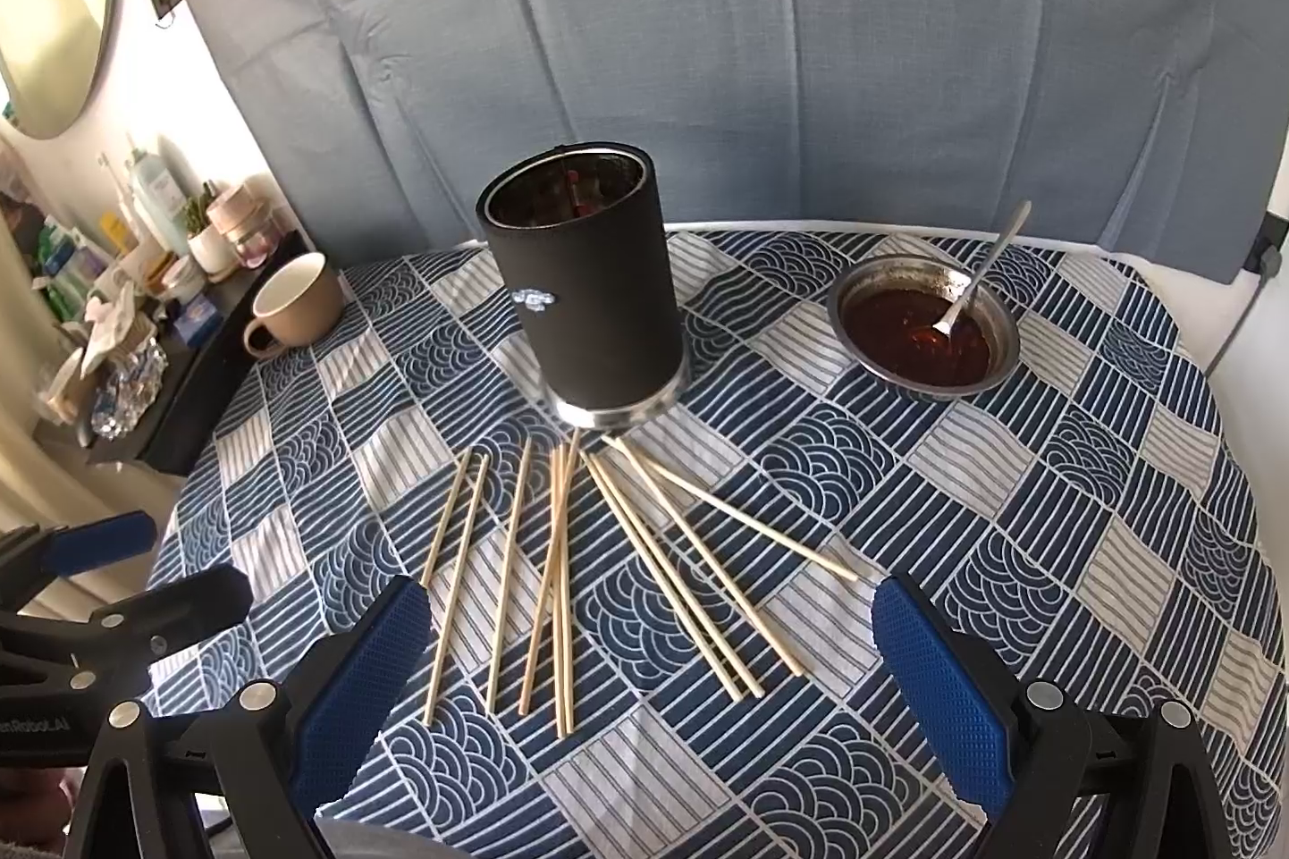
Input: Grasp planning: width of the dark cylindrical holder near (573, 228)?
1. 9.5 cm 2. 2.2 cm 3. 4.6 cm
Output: 1.
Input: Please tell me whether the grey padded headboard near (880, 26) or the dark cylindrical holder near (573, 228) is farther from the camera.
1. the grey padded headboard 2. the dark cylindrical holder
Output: 1.
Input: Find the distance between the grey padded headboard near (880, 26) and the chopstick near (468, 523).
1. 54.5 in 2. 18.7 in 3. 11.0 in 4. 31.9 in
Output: 2.
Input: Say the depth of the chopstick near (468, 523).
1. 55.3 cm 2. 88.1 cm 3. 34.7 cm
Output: 3.
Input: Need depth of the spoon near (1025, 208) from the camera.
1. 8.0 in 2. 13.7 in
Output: 2.
